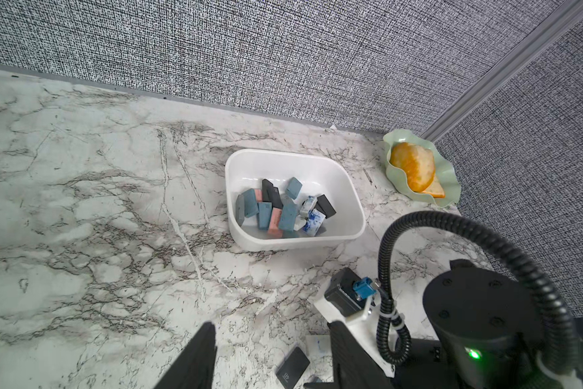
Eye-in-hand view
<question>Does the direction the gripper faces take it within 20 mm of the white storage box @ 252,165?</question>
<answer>No.</answer>
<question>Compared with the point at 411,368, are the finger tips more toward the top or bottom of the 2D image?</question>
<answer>The finger tips are nearer the top of the 2D image than the point at 411,368.</answer>
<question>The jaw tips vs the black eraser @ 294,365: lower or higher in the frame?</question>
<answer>The jaw tips are higher in the frame.</answer>
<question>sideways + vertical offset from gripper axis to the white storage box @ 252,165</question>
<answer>Go 3.0 cm to the left and 3.5 cm down.</answer>
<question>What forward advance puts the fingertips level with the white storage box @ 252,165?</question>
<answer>32.7 cm or so.</answer>
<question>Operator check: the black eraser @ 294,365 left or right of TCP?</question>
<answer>From what I can see, right.</answer>
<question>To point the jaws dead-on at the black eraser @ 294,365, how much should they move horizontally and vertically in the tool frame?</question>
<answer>The in-plane displacement from the gripper axis to the black eraser @ 294,365 amounts to 3.3 cm to the right and 22.4 cm down.</answer>
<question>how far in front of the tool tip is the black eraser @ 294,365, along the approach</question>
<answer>It's 11.3 cm.</answer>
